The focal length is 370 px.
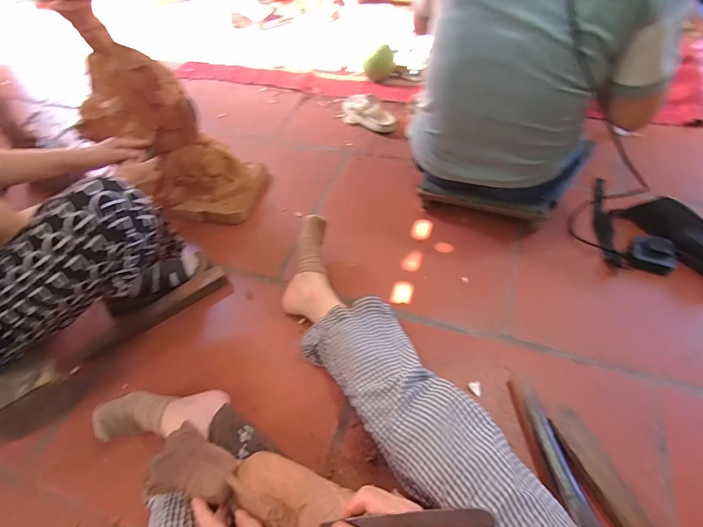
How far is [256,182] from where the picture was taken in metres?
1.044

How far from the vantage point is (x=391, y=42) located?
4.998 ft

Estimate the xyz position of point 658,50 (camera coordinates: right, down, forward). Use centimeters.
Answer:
(46.3, -32.2, 56.5)

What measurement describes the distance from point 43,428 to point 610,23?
3.750ft

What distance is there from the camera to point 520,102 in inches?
24.28

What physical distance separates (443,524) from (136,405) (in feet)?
1.797

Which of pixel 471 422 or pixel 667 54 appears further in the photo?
pixel 667 54

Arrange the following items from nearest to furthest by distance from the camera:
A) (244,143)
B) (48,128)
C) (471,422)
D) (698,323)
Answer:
(471,422) < (698,323) < (244,143) < (48,128)

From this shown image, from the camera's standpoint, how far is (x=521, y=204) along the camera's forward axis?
0.869 meters

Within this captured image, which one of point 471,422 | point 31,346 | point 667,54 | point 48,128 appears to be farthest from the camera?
point 48,128

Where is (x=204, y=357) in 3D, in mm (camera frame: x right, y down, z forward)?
(-302, 195, 770)

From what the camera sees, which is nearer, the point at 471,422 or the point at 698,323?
the point at 471,422

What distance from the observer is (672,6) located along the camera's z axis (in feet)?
1.726

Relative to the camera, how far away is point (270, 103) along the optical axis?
1.354 metres

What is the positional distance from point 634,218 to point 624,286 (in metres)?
0.184

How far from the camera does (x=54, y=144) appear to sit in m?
1.181

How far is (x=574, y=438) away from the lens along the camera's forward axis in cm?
60.7

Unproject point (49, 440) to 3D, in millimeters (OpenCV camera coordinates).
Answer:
(-550, 323, 682)

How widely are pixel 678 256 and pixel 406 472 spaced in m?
0.763

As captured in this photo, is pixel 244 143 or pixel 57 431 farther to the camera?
pixel 244 143

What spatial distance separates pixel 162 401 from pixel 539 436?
645 mm

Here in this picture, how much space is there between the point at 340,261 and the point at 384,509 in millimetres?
572

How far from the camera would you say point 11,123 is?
1039mm
